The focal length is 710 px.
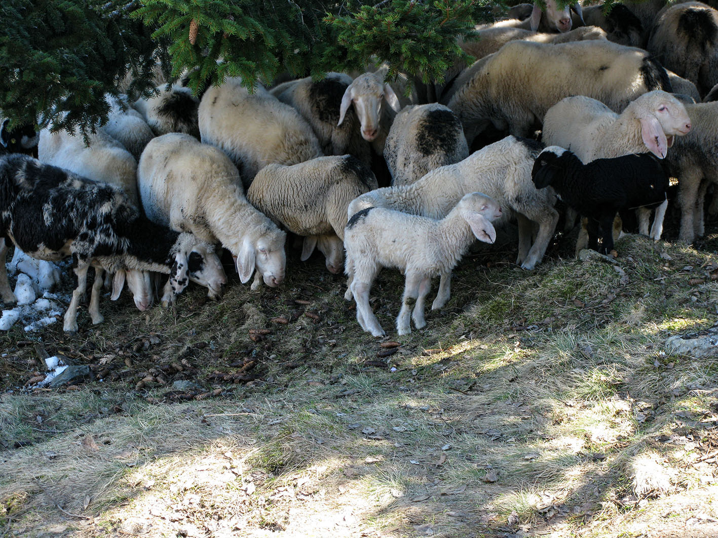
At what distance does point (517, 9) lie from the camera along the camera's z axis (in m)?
11.5

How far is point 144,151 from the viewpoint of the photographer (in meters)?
8.21

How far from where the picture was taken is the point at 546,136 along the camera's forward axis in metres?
7.39

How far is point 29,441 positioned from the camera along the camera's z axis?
4895 millimetres

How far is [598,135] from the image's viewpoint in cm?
672

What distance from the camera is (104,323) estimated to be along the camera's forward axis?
743 centimetres

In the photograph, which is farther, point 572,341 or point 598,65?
point 598,65

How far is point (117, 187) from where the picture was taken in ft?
25.6

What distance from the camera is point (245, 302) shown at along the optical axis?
726 cm

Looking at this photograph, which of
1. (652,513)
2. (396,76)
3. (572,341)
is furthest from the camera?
(396,76)

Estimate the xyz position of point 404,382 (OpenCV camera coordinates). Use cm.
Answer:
(33, 84, 522)

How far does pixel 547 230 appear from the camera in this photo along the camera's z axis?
6609 millimetres

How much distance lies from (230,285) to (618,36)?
269 inches

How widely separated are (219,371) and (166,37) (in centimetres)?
345

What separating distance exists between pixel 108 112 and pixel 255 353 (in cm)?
299

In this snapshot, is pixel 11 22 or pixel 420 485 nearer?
pixel 420 485

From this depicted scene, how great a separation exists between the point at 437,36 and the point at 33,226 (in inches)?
173

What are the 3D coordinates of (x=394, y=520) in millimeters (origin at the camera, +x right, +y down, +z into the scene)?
(178, 1247, 3492)

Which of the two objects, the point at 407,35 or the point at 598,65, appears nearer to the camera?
the point at 407,35

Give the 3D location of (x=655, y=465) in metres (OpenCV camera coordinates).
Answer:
(1.49, 0.99, 3.54)

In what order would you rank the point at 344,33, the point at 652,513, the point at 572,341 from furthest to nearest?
1. the point at 344,33
2. the point at 572,341
3. the point at 652,513

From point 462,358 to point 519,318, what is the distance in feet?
2.32

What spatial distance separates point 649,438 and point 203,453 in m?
2.51
